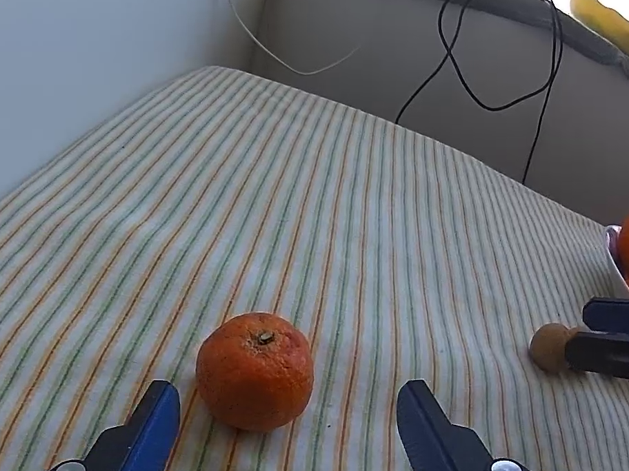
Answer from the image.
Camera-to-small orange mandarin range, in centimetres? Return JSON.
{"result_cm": 12.1}
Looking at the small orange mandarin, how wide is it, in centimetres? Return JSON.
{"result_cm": 3.6}
